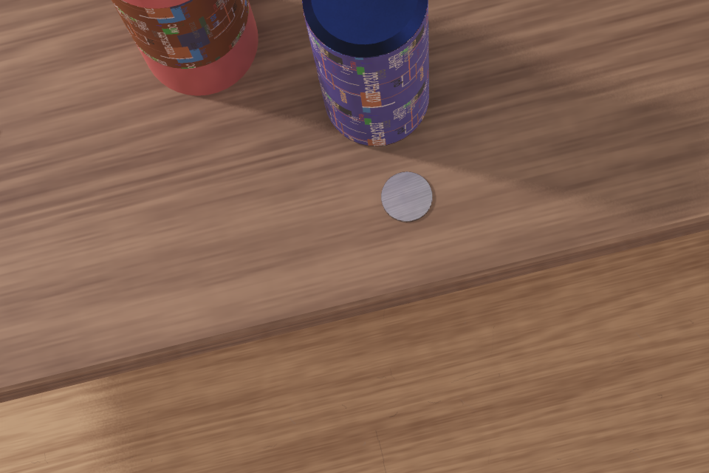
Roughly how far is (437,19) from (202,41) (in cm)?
13.5

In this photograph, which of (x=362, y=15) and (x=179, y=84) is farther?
(x=179, y=84)

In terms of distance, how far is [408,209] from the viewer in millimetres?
710

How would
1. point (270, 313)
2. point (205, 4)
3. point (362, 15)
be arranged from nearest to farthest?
point (362, 15), point (205, 4), point (270, 313)

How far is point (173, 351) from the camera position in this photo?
2.316ft

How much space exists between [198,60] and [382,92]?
3.97 inches

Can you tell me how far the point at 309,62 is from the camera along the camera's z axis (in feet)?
2.406

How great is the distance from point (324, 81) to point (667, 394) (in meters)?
0.798

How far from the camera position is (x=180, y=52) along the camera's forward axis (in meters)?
0.673

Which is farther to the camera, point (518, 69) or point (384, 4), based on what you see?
point (518, 69)

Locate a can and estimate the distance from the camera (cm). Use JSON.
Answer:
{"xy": [371, 65], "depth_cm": 60.4}

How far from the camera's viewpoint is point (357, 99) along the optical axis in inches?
25.54

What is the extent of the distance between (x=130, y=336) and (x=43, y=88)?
5.49 inches

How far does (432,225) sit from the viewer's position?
710 mm

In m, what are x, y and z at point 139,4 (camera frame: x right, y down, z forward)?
(-0.093, -0.100, 0.619)

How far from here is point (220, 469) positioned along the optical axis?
53.64 inches

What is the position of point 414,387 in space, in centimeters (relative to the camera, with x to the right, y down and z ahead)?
(5.8, 14.5, 137.1)

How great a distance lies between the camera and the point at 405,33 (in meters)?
0.593
